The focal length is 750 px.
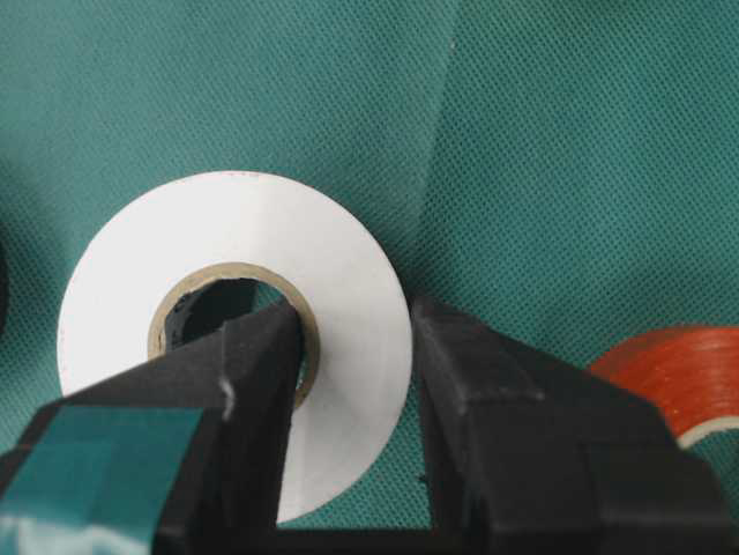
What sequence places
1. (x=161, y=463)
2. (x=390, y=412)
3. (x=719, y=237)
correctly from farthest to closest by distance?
(x=719, y=237)
(x=390, y=412)
(x=161, y=463)

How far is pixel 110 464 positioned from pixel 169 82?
0.124 m

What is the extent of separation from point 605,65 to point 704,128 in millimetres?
28

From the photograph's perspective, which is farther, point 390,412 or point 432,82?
point 432,82

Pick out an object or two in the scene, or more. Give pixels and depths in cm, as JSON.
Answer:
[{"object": "white tape", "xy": [232, 256], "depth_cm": 15.7}]

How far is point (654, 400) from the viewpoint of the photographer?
6.28 inches

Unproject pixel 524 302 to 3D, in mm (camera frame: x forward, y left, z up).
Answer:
(179, -38, -3)

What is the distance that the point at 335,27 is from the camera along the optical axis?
7.12 inches

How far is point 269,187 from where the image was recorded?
15.7 cm

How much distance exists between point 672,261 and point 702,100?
0.039 meters

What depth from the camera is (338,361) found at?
15.6cm

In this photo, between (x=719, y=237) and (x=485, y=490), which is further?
(x=719, y=237)

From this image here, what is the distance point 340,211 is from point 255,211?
0.018 m

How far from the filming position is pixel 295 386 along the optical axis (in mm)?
146

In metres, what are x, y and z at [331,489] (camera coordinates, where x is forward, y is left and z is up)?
(0.157, 0.007, -0.042)

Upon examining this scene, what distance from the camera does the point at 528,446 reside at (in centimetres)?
8.0

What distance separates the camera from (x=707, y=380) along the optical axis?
159 millimetres

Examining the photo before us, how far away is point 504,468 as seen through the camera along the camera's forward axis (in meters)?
0.079
